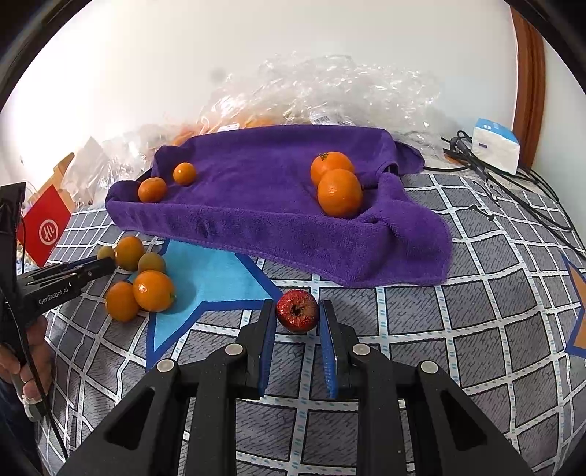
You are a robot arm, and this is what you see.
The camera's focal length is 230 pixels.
farther from viewpoint pixel [305, 139] vs pixel [240, 372]	pixel [305, 139]
pixel [386, 368]/pixel [450, 197] closer to camera	pixel [386, 368]
distant one of pixel [201, 175], pixel [440, 170]	pixel [201, 175]
pixel [230, 373] depth estimate (inches)	2.6
pixel [440, 170] ↔ pixel [240, 372] distance (inches)	11.7
pixel [450, 197] to pixel [386, 368] dist (inches)	7.8
